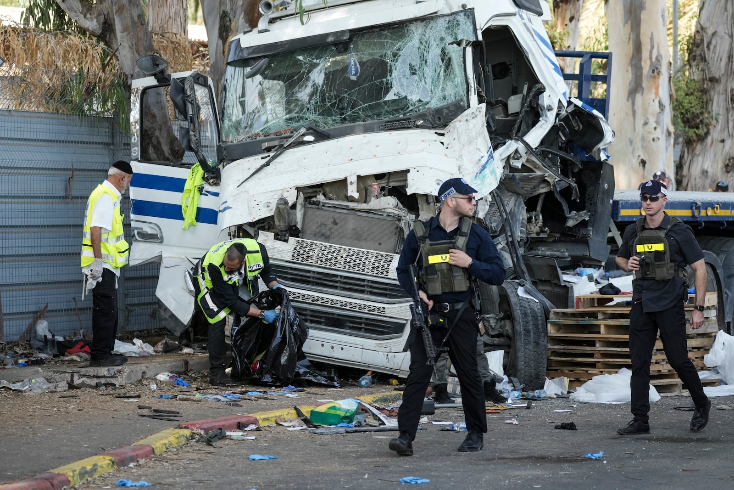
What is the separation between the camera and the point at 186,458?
10.8 m

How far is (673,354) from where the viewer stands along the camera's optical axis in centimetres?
1272

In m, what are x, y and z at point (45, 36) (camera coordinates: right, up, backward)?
(-3.87, 2.51, -21.94)

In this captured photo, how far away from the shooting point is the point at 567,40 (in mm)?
45875

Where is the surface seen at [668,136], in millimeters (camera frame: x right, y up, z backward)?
(6339, 2275, -38312)

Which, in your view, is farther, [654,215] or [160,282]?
[160,282]

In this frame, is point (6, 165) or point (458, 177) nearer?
point (458, 177)

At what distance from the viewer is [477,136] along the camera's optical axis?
1570 centimetres

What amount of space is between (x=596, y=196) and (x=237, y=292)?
5.47 meters

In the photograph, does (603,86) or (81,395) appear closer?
(81,395)

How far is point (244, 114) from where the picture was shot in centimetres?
1728

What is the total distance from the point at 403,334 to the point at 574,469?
17.4 ft

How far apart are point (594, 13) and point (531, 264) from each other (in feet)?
141

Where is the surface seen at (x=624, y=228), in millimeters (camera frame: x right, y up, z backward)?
(3060, 191, -21656)

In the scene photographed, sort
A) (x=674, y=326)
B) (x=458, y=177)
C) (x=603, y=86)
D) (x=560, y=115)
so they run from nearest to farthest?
(x=674, y=326) → (x=458, y=177) → (x=560, y=115) → (x=603, y=86)

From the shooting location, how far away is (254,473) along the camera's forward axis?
392 inches

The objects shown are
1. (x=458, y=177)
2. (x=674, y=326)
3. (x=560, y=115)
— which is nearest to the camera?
(x=674, y=326)

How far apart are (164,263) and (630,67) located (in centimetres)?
2154

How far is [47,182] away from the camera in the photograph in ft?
64.5

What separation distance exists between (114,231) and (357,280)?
8.14 feet

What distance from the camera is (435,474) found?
10062 millimetres

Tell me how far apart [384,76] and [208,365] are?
3498 mm

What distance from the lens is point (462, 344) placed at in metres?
11.4
